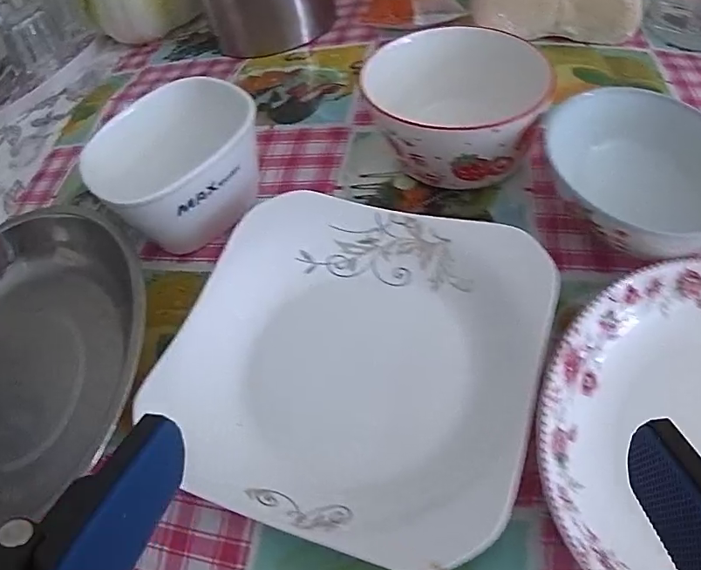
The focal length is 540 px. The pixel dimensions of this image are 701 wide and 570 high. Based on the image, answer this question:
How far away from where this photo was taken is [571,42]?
0.40 metres

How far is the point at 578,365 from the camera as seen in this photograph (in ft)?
0.71

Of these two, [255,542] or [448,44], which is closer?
[255,542]

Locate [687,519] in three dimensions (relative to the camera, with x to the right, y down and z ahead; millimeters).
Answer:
(56, 41, 71)

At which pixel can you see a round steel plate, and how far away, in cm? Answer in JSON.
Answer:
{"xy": [9, 372], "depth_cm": 29.4}

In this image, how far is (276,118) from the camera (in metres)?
0.39

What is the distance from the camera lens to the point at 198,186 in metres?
0.28

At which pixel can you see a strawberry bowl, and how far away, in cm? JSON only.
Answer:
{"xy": [457, 107], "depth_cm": 34.6}

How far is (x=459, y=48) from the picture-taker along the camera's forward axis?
0.33 m

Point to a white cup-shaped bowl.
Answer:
(174, 164)

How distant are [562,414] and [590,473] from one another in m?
0.03

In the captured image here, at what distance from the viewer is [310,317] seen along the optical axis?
0.898ft

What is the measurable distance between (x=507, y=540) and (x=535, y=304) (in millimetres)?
105

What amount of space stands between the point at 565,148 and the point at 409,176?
10.1 cm

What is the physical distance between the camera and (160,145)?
35.5 cm

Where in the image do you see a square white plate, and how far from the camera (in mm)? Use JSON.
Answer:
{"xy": [357, 372], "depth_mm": 251}

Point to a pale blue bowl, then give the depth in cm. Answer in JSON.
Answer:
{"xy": [649, 166], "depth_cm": 26.6}

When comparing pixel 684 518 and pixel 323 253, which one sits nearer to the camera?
pixel 684 518

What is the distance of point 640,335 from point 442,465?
0.372 ft

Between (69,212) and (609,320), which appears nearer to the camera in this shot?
(609,320)

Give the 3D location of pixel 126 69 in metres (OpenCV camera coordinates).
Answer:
(-0.245, -0.226, 0.505)

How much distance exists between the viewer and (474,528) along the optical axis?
17.9cm
